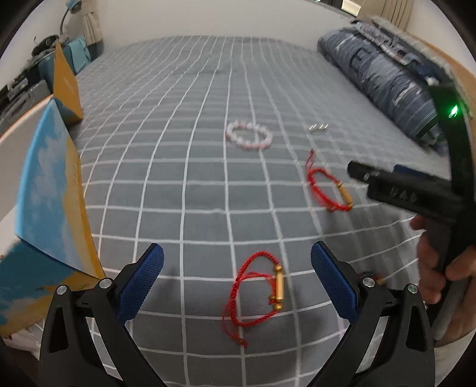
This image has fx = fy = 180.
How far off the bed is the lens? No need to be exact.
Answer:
About 17cm
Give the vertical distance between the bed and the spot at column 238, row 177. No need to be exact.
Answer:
About 0cm
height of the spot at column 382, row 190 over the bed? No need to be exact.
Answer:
About 10cm
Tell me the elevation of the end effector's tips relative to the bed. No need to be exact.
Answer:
About 4cm
